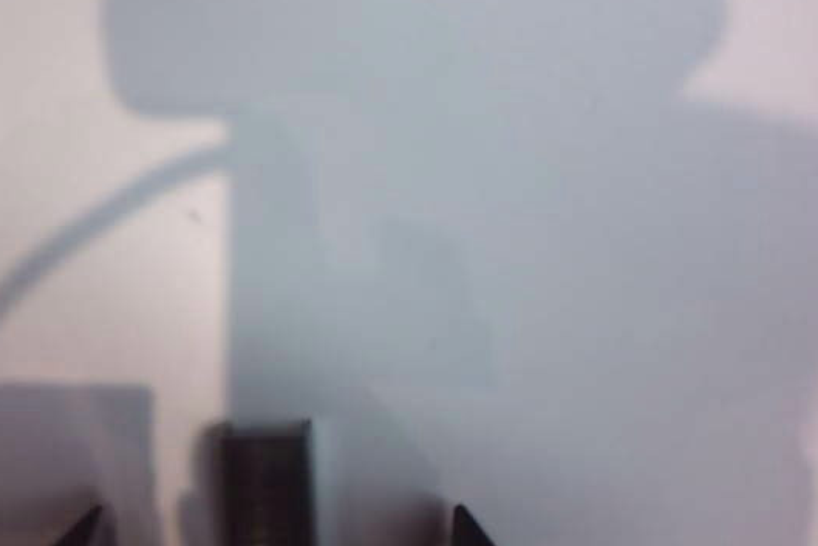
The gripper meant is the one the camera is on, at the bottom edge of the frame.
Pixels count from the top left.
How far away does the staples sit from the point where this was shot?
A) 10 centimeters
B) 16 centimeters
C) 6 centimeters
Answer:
A
